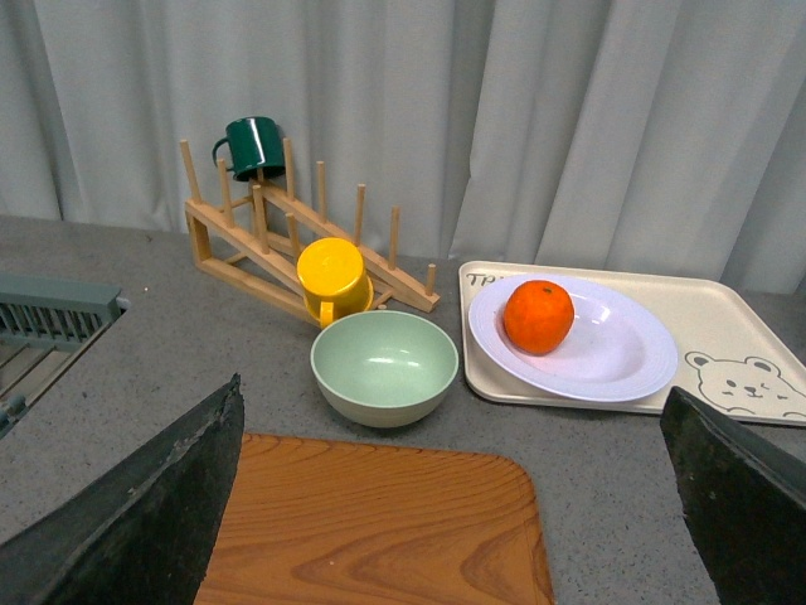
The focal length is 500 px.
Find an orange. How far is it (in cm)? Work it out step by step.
Location: (538, 311)
Edges: (522, 348), (554, 283)
Size in pixels = √((554 − 522)² + (348 − 283)²) = 72 px
Physical size ≈ 7.7 cm
Distance from the camera = focal length × physical size / size in pixels = 500 × 7.7 / 72 = 53.5 cm
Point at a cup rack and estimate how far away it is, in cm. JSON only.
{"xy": [272, 252], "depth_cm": 59.9}
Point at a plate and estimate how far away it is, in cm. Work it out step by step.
Location: (617, 356)
Edges: (470, 305), (675, 369)
Size in pixels = √((675 − 470)² + (369 − 305)²) = 215 px
Physical size ≈ 22.9 cm
Distance from the camera = focal length × physical size / size in pixels = 500 × 22.9 / 215 = 53.3 cm
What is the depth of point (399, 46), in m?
0.593
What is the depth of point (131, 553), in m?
0.065
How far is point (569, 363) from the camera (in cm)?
56.2
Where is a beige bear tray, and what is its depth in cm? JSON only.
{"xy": [734, 364], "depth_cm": 58.2}
